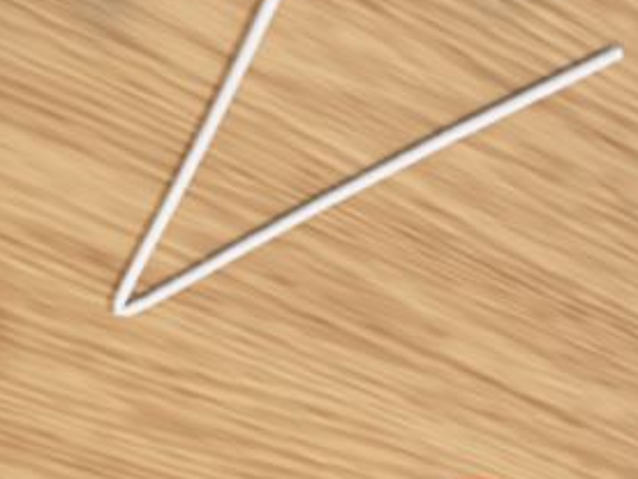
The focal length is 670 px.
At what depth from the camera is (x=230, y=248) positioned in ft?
0.624

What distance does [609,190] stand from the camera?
210 mm

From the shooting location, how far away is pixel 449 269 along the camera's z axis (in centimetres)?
21.0

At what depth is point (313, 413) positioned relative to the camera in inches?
8.73

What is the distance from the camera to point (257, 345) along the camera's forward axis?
20.7 centimetres
